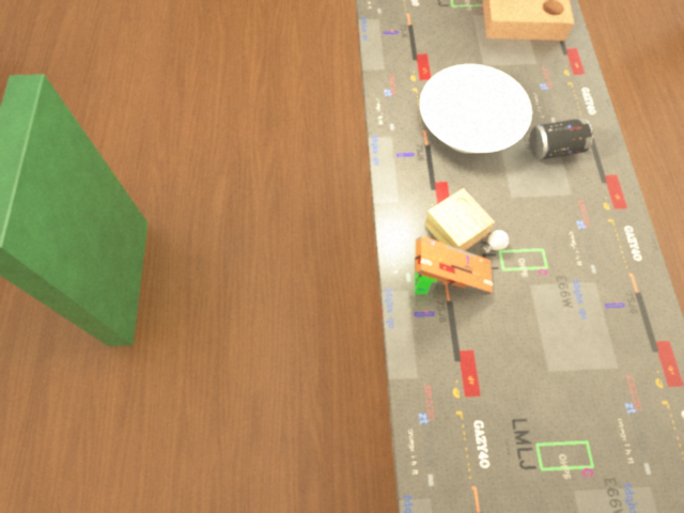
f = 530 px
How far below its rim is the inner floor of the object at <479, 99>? 0.08 meters
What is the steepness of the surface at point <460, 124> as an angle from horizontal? 0 degrees
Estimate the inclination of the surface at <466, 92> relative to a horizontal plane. 55 degrees
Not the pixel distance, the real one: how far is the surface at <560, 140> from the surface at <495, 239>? 0.27 meters
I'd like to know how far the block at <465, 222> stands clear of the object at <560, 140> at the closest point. 0.20 meters
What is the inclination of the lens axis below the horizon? 65 degrees
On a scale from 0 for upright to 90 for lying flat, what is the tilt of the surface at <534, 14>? 90 degrees
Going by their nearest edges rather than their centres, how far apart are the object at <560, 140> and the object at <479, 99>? 0.03 meters
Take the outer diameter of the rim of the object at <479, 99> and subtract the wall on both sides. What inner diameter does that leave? 0.23 meters
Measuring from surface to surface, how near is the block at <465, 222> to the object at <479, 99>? 0.08 meters
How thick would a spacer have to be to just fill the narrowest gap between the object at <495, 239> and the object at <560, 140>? 0.21 meters
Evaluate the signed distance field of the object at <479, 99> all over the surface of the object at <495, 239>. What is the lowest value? 0.16 meters
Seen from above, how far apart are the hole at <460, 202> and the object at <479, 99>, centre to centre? 0.23 meters
